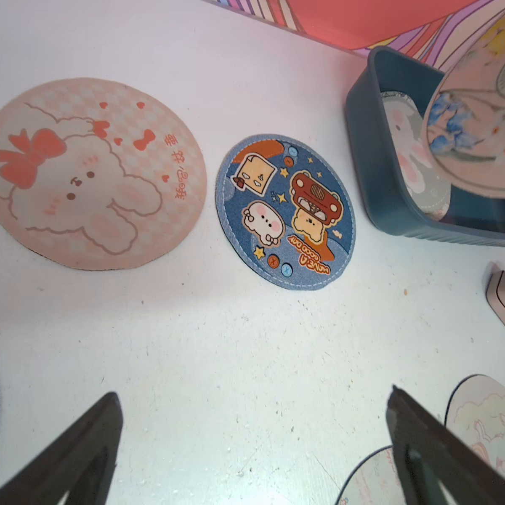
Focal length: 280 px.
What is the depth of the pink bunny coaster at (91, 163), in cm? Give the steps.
Actual size ~ 17.8 cm
Edge pixels: (53, 260), (131, 87)
Size in the image = sqrt((131 - 53)**2 + (260 - 87)**2) = 190 px
Distance from the camera = focal length * actual size / size in the image = 280 * 17.8 / 190 = 26.2 cm
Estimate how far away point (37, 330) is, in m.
0.202
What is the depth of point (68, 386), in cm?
19.9
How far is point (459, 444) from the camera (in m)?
0.069
